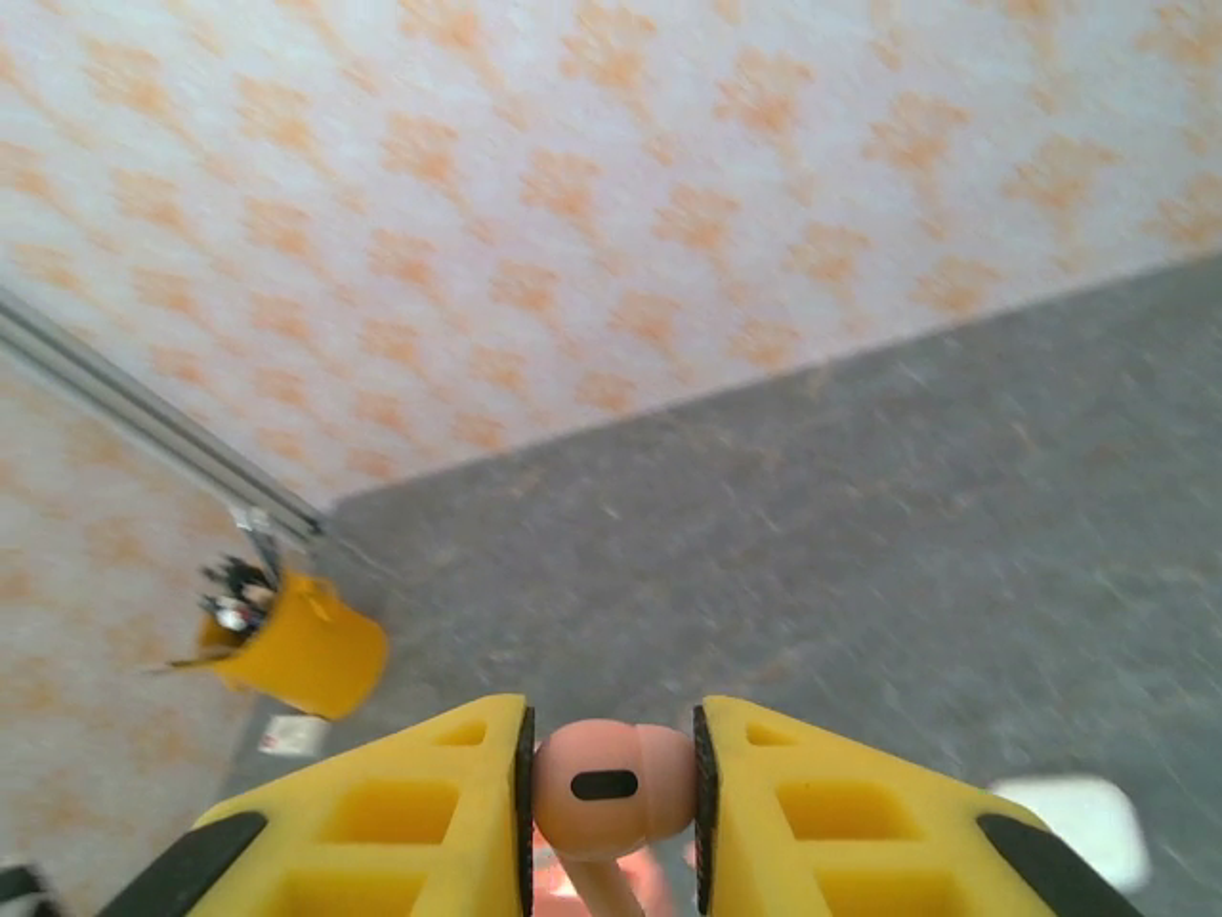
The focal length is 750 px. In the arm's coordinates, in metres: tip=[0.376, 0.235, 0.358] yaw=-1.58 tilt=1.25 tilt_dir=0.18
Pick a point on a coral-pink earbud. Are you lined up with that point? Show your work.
Coral-pink earbud: at (608, 780)
Where the gripper would land if lowered vertically: (621, 733)
Gap right in the image: about 0.001 m
Gap up in the image: about -0.008 m
Image right, in the arm's axes = (cos(yaw), sin(yaw)) = (cos(-1.58), sin(-1.58)) = (-0.009, -1.000)
Image up, in the arm's axes = (-sin(yaw), cos(yaw)) = (1.000, -0.009)
Move = gap right * image right + gap up * image up = 0.001 * (-0.009, -1.000) + (-0.008) * (1.000, -0.009) = (-0.008, -0.001) m
Goal = tip + move = (0.376, 0.235) + (-0.008, -0.001) = (0.368, 0.234) m
Length of the move = sqrt((-0.008)^2 + (-0.001)^2) = 0.008 m
Lined up (within 0.02 m)? 0.008 < 0.02, so yes
